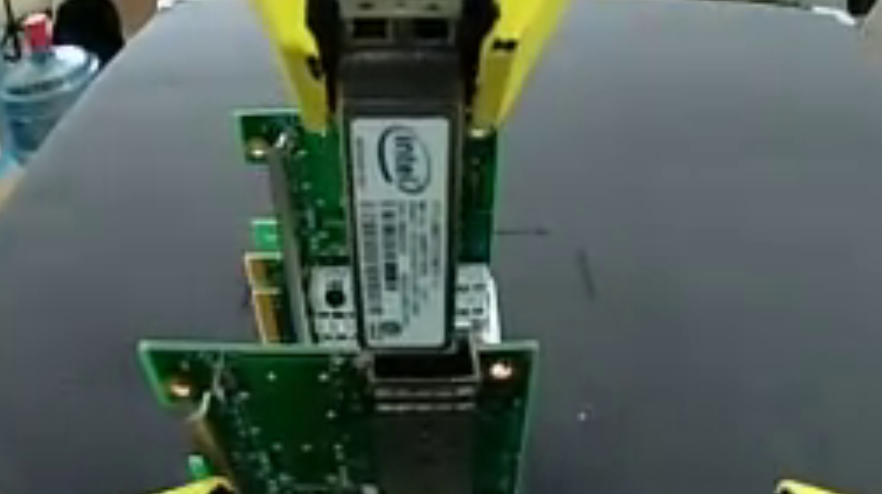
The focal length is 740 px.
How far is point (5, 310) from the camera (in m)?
0.310
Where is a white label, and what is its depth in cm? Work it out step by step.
Position in the image: (400, 155)
Edge pixels: (358, 234), (446, 234)
Size in pixels = 446 − 358 = 88 px
Physical size ≈ 1.2 cm
Depth = focal length × physical size / size in pixels = 740 × 1.2 / 88 = 10.1 cm
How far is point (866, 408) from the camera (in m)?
0.293
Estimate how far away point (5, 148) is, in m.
1.645
